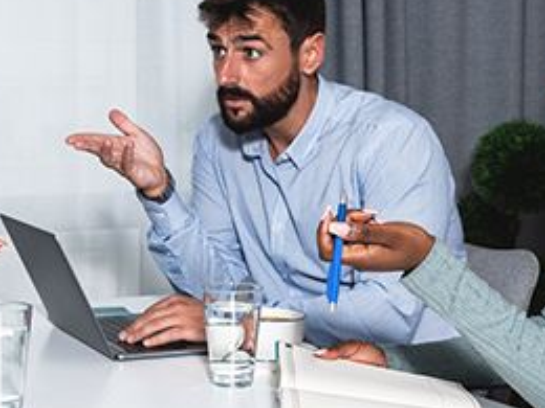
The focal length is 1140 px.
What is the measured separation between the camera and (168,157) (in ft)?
9.67

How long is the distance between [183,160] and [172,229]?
2.58 ft

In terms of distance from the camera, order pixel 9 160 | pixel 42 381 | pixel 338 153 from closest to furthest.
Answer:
pixel 42 381, pixel 338 153, pixel 9 160

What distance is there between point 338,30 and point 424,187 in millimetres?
1037

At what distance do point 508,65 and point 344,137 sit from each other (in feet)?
3.99

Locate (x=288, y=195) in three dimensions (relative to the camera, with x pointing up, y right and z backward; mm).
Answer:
(17, 30, -2263)

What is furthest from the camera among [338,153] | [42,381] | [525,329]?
[338,153]

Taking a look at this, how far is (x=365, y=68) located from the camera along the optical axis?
10.2 ft

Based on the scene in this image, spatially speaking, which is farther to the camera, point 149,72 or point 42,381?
point 149,72

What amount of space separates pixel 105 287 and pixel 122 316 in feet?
3.33

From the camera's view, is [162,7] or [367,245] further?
[162,7]

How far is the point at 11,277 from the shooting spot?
2.78 meters

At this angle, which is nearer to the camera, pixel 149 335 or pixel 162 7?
pixel 149 335

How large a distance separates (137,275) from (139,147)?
85 centimetres

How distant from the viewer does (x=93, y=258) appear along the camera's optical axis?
289cm

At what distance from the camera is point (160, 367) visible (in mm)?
1606

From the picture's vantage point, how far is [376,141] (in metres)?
2.16

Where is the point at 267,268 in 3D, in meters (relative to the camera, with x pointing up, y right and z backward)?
(-0.13, -0.01, -2.30)

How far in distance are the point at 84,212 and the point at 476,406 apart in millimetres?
1687

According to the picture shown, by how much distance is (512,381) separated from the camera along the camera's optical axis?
50.4 inches

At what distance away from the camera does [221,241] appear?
2.36 metres

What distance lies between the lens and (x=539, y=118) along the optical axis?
3.37 meters

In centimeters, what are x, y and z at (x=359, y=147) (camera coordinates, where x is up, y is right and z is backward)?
(11, 16, -218)
